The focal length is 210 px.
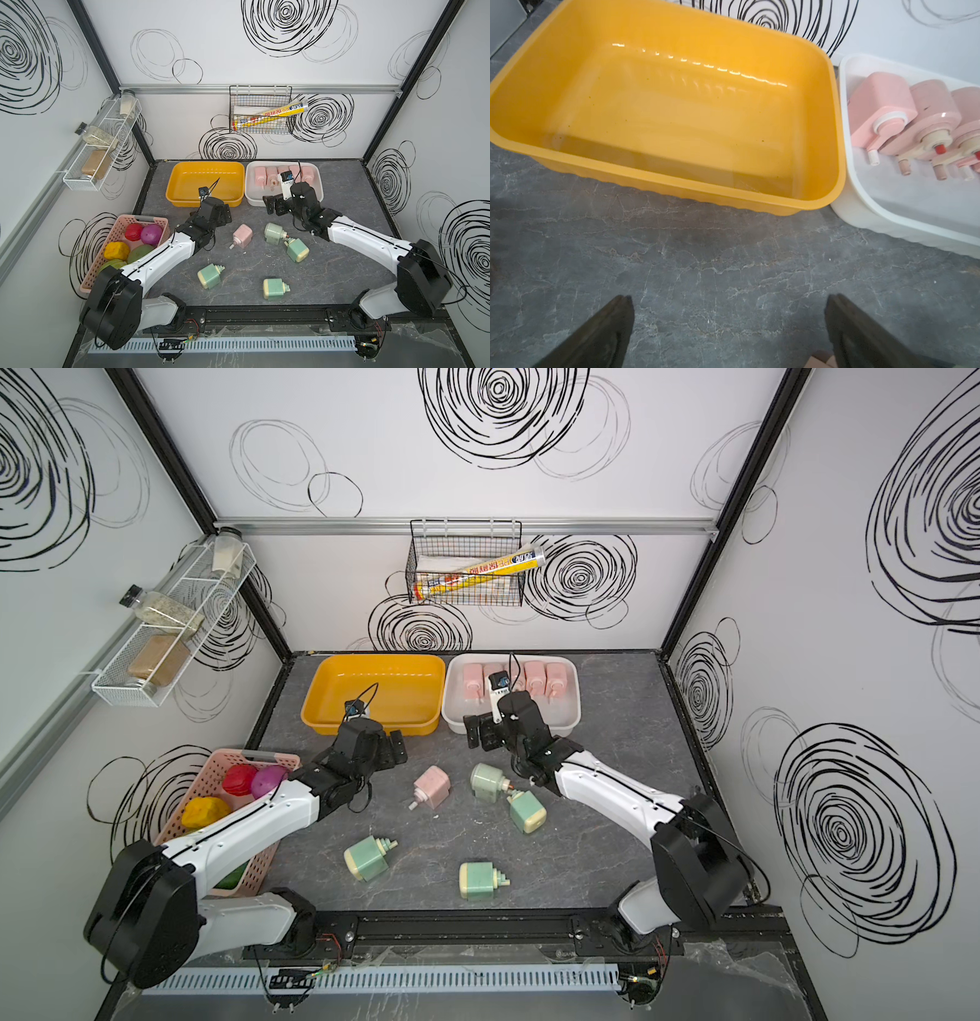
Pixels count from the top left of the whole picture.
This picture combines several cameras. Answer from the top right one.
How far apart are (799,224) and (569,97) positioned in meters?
0.333

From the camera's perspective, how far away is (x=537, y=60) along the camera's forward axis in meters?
0.220

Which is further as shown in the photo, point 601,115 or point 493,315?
point 601,115

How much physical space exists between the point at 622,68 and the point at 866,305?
1.424 feet

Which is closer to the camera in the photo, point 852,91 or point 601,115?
point 601,115

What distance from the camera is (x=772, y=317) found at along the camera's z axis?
0.216 m

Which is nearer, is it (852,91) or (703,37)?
(703,37)

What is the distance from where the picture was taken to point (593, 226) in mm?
220

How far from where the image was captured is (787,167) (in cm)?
29.0

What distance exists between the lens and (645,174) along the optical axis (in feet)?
0.583

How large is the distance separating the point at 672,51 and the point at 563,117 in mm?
179

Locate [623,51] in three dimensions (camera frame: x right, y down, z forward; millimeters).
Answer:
(-172, -191, 314)

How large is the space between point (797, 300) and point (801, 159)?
0.540ft

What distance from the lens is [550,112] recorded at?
0.242 m

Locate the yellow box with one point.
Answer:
(657, 185)

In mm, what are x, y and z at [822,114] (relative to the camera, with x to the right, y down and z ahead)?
(113, -84, 272)

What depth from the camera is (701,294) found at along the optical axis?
21.3 cm

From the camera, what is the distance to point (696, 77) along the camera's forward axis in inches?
12.81
